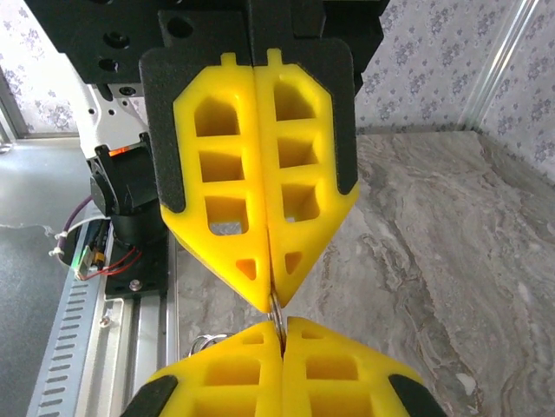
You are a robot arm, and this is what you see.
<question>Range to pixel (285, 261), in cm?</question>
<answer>approx. 8.8 centimetres</answer>
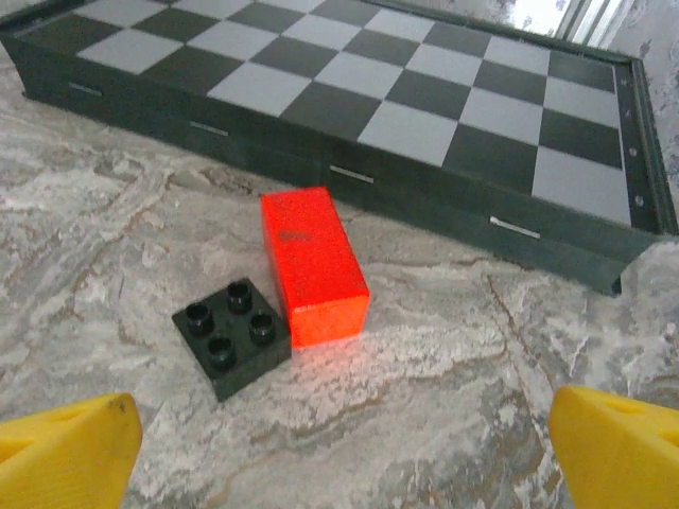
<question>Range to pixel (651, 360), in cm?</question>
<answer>approx. 17.5 centimetres</answer>
